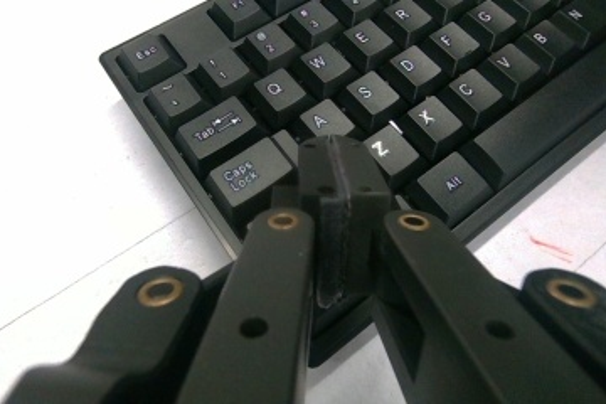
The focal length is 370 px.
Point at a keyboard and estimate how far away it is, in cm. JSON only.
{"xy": [475, 88], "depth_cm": 12.0}
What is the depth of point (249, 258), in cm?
6.4
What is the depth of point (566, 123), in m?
0.117
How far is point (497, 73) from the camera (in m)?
0.123
